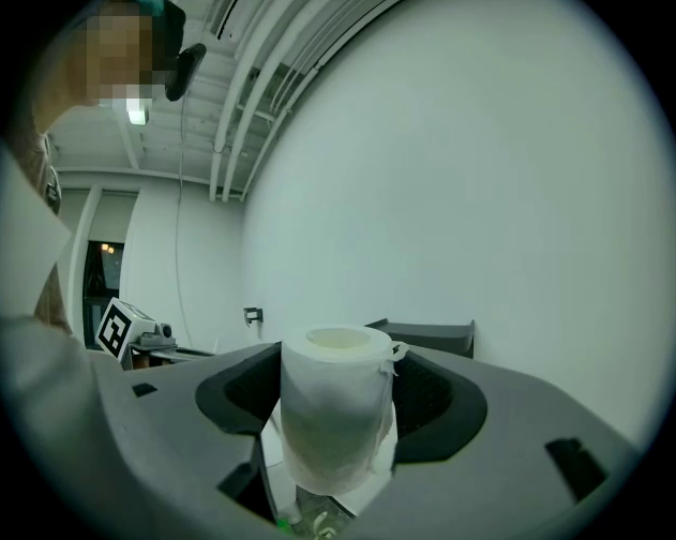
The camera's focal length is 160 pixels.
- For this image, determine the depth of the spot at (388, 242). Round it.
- 35 cm.
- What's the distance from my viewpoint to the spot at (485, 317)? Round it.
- 20 cm.
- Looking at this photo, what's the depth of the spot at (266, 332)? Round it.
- 98 cm.
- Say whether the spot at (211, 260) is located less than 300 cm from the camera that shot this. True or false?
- True.
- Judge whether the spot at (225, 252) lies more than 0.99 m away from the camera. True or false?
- True.
